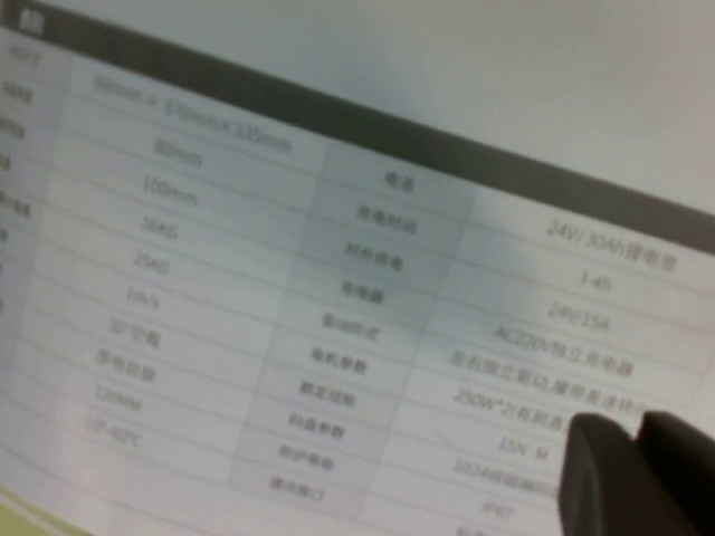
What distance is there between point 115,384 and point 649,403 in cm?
11.6

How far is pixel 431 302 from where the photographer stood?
14.0 centimetres

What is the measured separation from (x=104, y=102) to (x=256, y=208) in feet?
0.12

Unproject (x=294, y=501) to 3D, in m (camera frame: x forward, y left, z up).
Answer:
(0.155, 0.012, -0.052)

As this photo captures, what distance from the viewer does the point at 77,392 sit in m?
0.16

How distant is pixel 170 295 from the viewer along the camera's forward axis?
14.8 cm

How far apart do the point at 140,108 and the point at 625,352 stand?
0.11 m

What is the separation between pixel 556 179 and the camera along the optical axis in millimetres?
132

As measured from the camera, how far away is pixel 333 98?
0.13 m

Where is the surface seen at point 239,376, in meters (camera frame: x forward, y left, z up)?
(0.150, 0.024, -0.022)

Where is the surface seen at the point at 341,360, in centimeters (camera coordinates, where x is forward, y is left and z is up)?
(14.6, 0.1, -1.8)

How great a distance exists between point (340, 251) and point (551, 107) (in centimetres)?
5.0

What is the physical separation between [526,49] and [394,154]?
0.03 meters

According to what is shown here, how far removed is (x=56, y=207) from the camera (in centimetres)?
14.7

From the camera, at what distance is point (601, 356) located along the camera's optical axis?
0.14 m

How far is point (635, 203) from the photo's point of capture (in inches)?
5.17

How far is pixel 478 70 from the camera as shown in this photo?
12.9 cm
